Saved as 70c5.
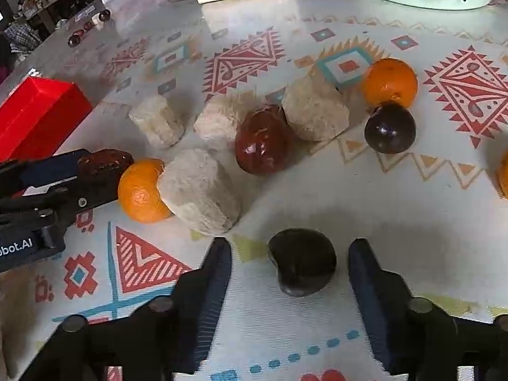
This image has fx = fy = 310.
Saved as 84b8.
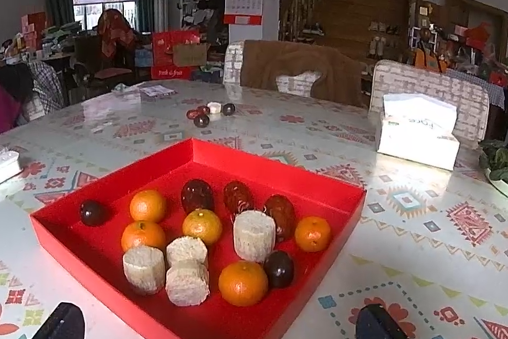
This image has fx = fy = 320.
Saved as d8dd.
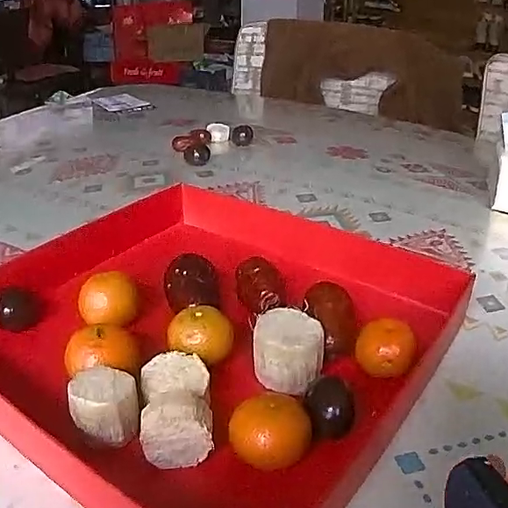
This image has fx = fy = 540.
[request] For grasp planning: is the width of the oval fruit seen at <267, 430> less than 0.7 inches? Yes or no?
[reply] no
